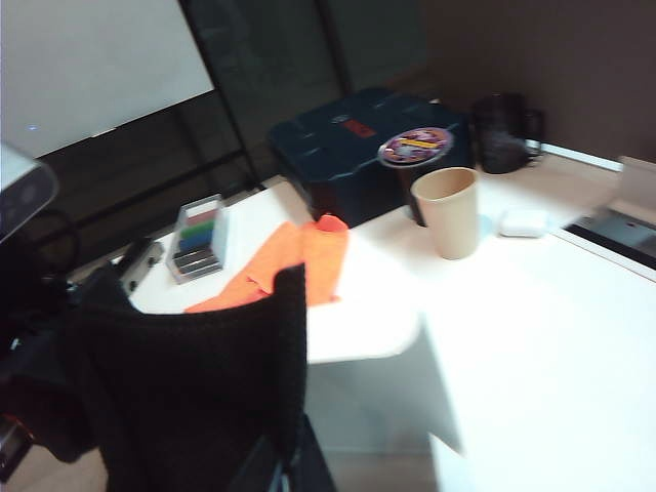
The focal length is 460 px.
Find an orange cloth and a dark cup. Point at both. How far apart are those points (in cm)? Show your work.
Orange cloth: at (315, 243), depth ≈ 67.7 cm
Dark cup: at (504, 123), depth ≈ 68.3 cm
Gap across the image ≈ 32.7 cm
Depth gap = 68.3 − 67.7 = 0.6 cm
Total distance = √(gap across the image² + depth gap²) = √(32.7² + 0.6²) = 32.7 cm
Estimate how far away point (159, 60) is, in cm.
224.2
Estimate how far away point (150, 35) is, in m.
2.180
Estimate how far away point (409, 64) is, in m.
3.047
